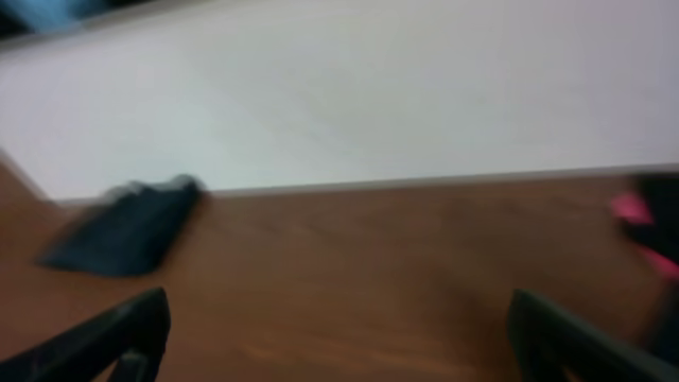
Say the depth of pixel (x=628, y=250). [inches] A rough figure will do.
17 inches

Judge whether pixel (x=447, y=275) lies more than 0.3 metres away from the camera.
yep

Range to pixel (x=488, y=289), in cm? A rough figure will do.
44 centimetres

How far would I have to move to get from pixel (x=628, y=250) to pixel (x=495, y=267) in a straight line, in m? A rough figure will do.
0.16 metres

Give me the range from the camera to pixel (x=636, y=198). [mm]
490 millimetres

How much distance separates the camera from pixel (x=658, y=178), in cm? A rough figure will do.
50 centimetres

